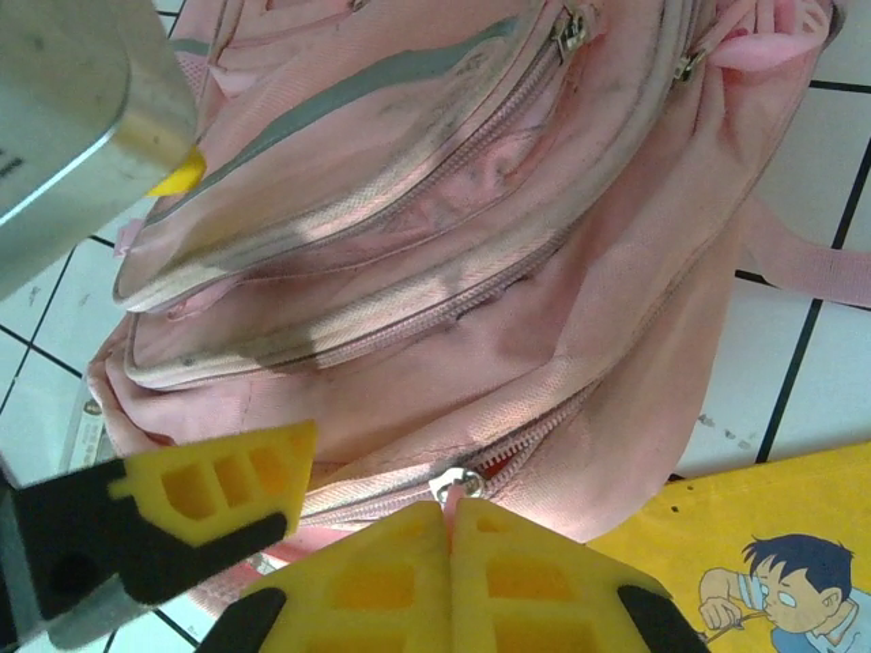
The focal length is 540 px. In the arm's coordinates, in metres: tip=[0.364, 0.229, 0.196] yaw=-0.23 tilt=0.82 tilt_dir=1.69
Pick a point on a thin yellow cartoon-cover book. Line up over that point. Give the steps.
Thin yellow cartoon-cover book: pixel (760, 550)
Going straight down, the gripper lands at: (512, 517)
Error right in the picture ~ 0.072 m
Error up in the picture ~ -0.019 m
Picture right, in the arm's axes = (cos(yaw), sin(yaw)) = (cos(-0.23), sin(-0.23)) = (0.974, -0.228)
Picture up, in the arm's axes = (-sin(yaw), cos(yaw)) = (0.228, 0.974)
Move = error right * picture right + error up * picture up = 0.072 * (0.974, -0.228) + (-0.019) * (0.228, 0.974) = (0.066, -0.035) m
New position = tip + move = (0.364, 0.229) + (0.066, -0.035) = (0.430, 0.194) m
Distance to move = sqrt(0.066**2 + (-0.035)**2) = 0.075 m
Already lined up (within 0.02 m)? 0.075 >= 0.02, so no
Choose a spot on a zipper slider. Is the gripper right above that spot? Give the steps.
Zipper slider: pixel (470, 479)
Going straight down, the gripper lands at: (512, 517)
Error right in the picture ~ -0.007 m
Error up in the picture ~ 0.010 m
Picture right, in the arm's axes = (cos(yaw), sin(yaw)) = (cos(-0.23), sin(-0.23)) = (0.974, -0.228)
Picture up, in the arm's axes = (-sin(yaw), cos(yaw)) = (0.228, 0.974)
Move = error right * picture right + error up * picture up = -0.007 * (0.974, -0.228) + 0.010 * (0.228, 0.974) = (-0.005, 0.011) m
New position = tip + move = (0.364, 0.229) + (-0.005, 0.011) = (0.359, 0.240) m
Distance to move = sqrt((-0.005)**2 + 0.011**2) = 0.012 m
Lined up (within 0.02 m)? 0.012 < 0.02, so yes
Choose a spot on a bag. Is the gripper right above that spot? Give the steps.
Bag: pixel (452, 248)
Going straight down, the gripper lands at: (512, 517)
Error right in the picture ~ -0.006 m
Error up in the picture ~ 0.066 m
Picture right, in the arm's axes = (cos(yaw), sin(yaw)) = (cos(-0.23), sin(-0.23)) = (0.974, -0.228)
Picture up, in the arm's axes = (-sin(yaw), cos(yaw)) = (0.228, 0.974)
Move = error right * picture right + error up * picture up = -0.006 * (0.974, -0.228) + 0.066 * (0.228, 0.974) = (0.009, 0.066) m
New position = tip + move = (0.364, 0.229) + (0.009, 0.066) = (0.373, 0.295) m
Distance to move = sqrt(0.009**2 + 0.066**2) = 0.067 m
Lined up (within 0.02 m)? 0.067 >= 0.02, so no
